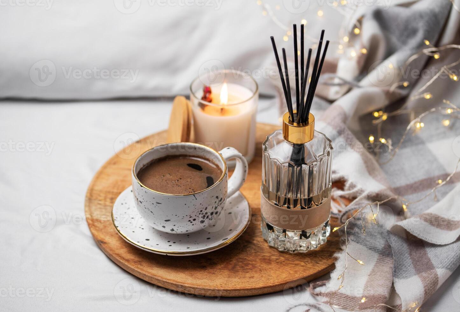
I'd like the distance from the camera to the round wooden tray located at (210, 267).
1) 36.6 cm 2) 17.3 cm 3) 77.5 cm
3
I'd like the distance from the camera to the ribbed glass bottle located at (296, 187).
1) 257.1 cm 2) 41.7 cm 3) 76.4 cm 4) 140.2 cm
3
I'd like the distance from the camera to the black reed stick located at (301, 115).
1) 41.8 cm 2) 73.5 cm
2
